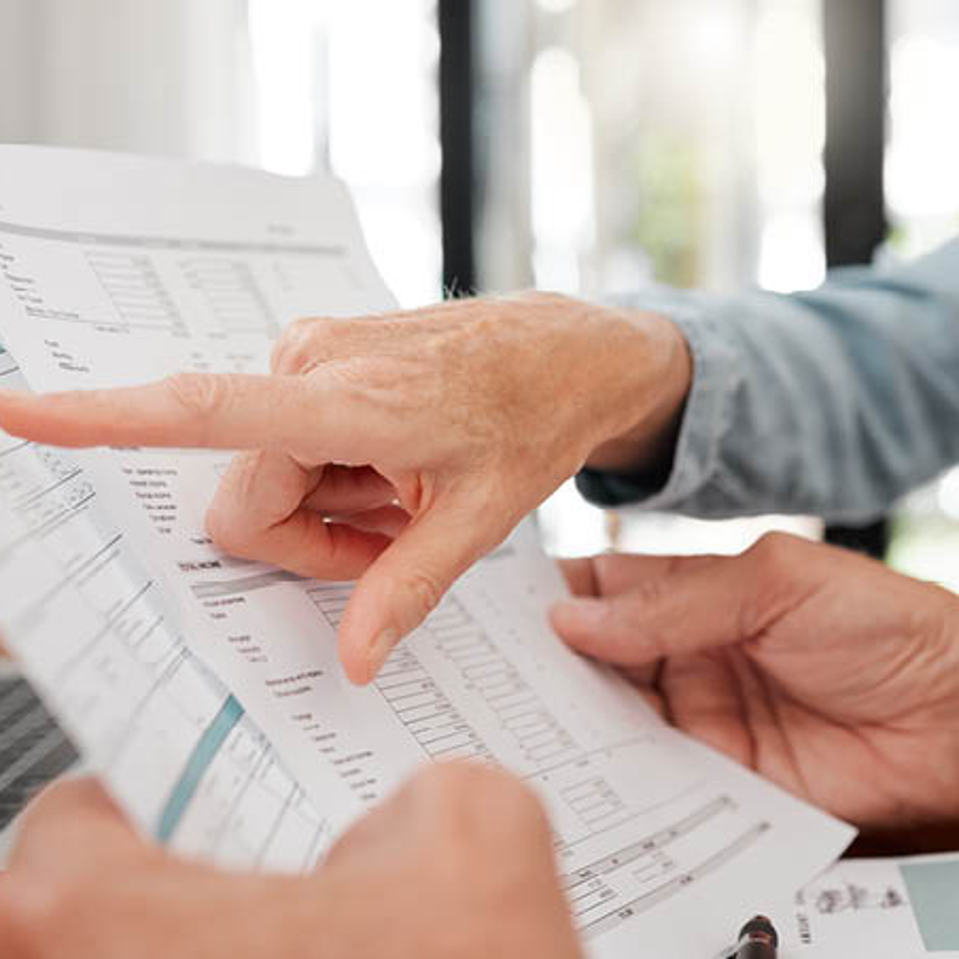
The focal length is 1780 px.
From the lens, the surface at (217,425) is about 36.2cm away.
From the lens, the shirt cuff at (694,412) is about 55.6cm away.
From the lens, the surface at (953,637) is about 48.7cm away.
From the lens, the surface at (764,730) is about 50.3cm away.
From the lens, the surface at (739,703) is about 51.4cm away.
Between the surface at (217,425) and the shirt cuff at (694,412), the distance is 22.4cm.
